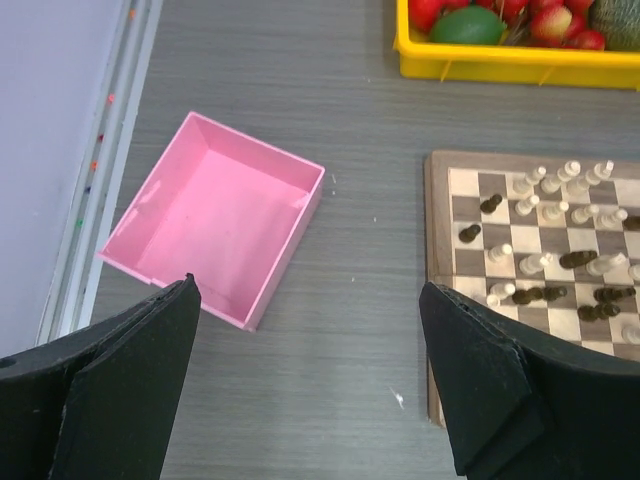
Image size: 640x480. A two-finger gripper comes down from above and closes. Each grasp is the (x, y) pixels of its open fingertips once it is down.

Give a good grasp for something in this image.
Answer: [[583, 302], [599, 326]]

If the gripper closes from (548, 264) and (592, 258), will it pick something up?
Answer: No

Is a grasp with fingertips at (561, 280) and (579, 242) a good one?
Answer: Yes

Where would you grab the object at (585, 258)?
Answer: [[567, 276], [575, 248]]

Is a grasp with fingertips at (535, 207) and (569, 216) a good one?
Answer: Yes

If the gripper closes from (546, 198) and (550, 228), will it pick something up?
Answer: Yes

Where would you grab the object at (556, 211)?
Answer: [[545, 202], [557, 224]]

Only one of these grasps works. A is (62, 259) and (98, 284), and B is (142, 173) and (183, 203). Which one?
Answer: B

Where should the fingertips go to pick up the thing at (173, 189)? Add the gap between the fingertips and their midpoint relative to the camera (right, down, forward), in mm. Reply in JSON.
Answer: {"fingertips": [[125, 201], [168, 226]], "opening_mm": 53, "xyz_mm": [-171, -28, 385]}

